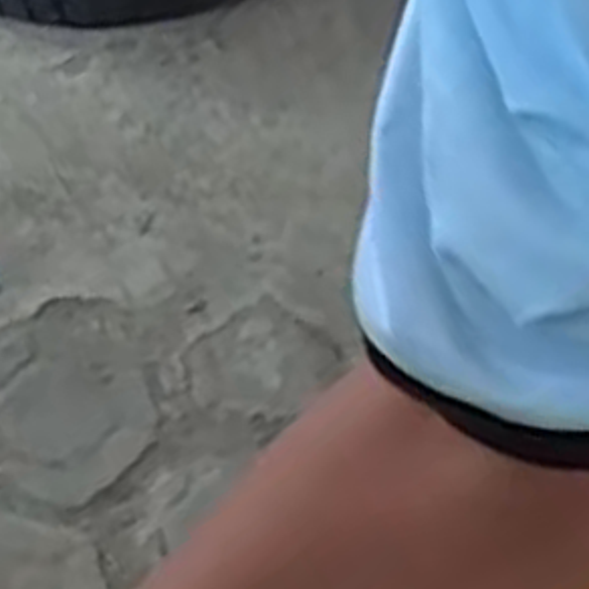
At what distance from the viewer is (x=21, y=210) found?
1499mm

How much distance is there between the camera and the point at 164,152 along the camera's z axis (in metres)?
1.56

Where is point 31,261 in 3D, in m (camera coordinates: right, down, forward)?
(-0.262, -0.033, 1.464)

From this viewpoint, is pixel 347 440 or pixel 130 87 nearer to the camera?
pixel 347 440

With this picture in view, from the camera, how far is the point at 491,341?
0.36 m

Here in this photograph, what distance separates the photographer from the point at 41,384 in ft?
4.54

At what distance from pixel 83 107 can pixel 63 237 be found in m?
0.18

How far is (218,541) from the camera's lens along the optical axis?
0.42m

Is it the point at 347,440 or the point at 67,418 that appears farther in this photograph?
the point at 67,418

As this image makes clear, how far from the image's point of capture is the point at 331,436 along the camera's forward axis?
412 mm

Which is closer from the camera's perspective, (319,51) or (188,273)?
(188,273)

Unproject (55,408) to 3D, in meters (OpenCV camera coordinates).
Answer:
(-0.221, 0.106, 1.371)

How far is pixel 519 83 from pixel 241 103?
1.29m

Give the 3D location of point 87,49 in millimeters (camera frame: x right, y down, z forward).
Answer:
(-230, -274, 1636)

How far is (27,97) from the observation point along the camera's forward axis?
1.58 m

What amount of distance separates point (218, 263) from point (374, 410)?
1076 mm

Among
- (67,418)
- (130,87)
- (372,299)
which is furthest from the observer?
(130,87)

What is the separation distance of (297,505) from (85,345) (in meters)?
1.02

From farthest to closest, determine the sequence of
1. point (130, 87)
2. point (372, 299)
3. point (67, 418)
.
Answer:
point (130, 87) → point (67, 418) → point (372, 299)

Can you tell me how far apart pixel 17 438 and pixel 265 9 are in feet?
1.96

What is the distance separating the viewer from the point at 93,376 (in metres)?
1.39

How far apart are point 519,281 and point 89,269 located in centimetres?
115.3

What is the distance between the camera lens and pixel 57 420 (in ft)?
4.48
